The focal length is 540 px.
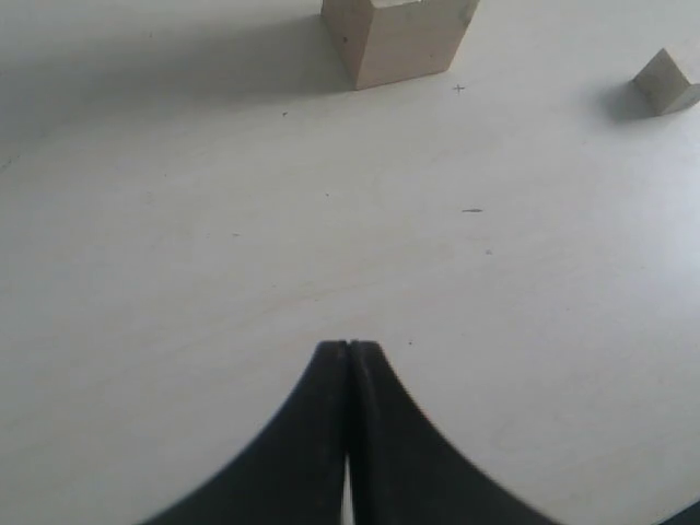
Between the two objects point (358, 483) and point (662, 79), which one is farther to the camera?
point (662, 79)

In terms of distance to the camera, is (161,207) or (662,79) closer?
(161,207)

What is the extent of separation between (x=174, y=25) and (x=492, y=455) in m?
0.37

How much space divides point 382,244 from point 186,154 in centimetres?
14.5

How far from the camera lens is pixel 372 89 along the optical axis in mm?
406

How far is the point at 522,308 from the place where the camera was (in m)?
0.35

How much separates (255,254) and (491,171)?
0.590 feet

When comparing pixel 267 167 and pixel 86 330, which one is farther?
pixel 267 167

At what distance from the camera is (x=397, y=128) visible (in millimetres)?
395

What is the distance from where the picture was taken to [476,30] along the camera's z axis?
1.454ft

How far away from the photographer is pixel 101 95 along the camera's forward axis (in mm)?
373

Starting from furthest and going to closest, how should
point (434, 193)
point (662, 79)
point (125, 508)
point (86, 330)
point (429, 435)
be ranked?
point (662, 79) > point (434, 193) > point (86, 330) > point (125, 508) > point (429, 435)

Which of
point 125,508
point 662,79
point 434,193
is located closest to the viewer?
point 125,508

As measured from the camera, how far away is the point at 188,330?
318 mm

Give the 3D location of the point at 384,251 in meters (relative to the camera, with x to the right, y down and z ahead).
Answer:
(0.024, 0.008, 0.354)

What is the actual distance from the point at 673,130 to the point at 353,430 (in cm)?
43.1

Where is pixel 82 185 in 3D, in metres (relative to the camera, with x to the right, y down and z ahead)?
(-0.169, -0.034, 0.345)

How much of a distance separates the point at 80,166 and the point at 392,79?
225mm

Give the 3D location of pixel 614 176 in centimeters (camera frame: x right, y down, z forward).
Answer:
(19.7, -4.6, 40.3)

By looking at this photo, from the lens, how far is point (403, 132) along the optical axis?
0.39 metres

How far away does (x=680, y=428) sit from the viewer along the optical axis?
1.094 ft

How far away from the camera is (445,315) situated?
34.2cm

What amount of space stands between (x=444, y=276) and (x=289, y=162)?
0.430 feet
